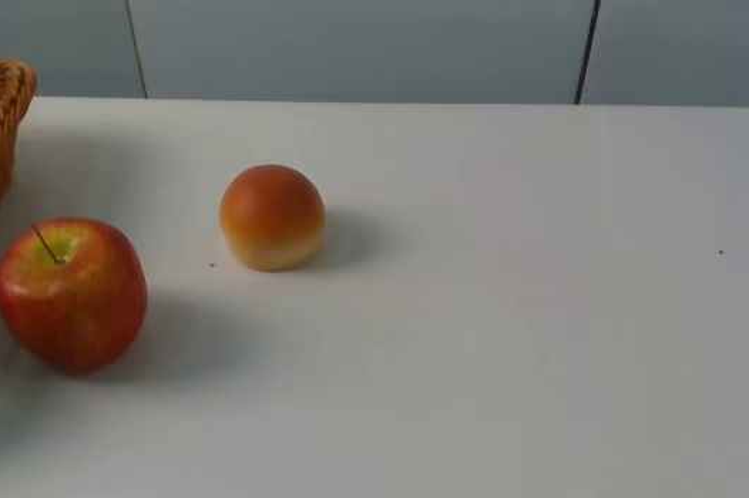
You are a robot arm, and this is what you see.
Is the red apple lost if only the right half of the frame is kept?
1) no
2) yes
2
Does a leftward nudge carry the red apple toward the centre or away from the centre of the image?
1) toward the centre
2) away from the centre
2
